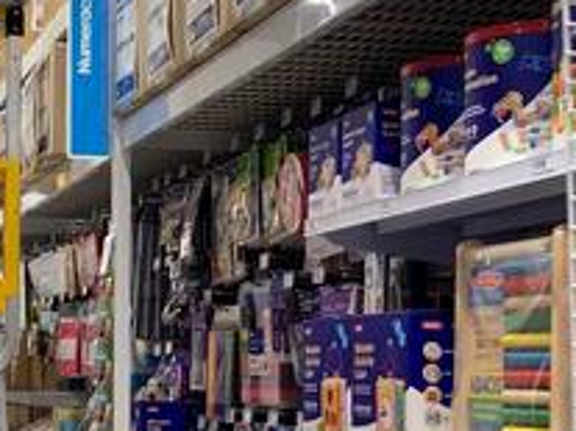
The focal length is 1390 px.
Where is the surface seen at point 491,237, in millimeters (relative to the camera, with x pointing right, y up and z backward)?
(324, -37, -2282)

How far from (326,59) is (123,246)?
1023mm

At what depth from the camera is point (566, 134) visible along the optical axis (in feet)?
5.40

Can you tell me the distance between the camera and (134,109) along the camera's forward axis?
3.52m

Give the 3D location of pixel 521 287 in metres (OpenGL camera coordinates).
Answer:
(0.30, -0.09, -1.83)

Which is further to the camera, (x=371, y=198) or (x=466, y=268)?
(x=371, y=198)

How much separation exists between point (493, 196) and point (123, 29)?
6.05ft

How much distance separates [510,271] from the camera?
1.86 meters

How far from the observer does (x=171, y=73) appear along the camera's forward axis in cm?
311

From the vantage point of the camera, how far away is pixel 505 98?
1.99 metres

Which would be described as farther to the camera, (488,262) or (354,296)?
(354,296)

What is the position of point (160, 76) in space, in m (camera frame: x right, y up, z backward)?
(-0.29, 0.32, -3.19)

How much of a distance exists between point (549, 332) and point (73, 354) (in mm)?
2905

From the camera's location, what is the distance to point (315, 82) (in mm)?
2970

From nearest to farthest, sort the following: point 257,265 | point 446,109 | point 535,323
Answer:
1. point 535,323
2. point 446,109
3. point 257,265

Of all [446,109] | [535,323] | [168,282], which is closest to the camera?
[535,323]

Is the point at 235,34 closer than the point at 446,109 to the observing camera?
No

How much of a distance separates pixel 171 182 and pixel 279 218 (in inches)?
47.1

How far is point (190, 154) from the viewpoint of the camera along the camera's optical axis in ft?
12.9

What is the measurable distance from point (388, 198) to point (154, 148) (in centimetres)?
170

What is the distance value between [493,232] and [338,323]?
0.98 ft

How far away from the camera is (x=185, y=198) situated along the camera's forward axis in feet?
12.5

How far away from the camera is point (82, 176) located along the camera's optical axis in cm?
407
